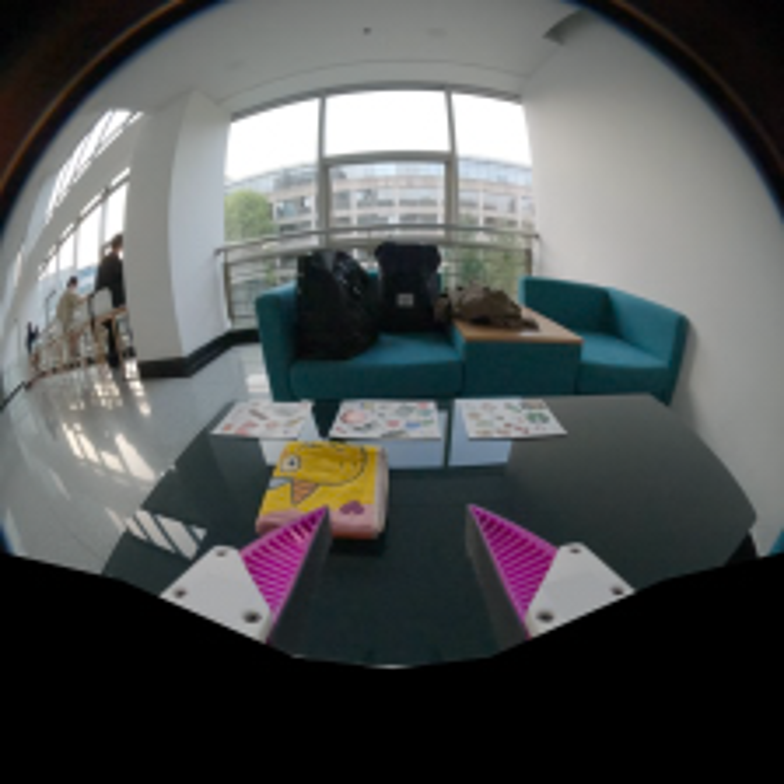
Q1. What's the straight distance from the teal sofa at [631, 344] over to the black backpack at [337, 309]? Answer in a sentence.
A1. It comes to 1.417 m.

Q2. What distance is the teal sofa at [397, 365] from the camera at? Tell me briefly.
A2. About 1.008 m.

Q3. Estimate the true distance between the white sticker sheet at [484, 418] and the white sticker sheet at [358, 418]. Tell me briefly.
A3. Just about 0.260 m.

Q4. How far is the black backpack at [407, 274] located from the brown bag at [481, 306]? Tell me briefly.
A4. Roughly 0.436 m.

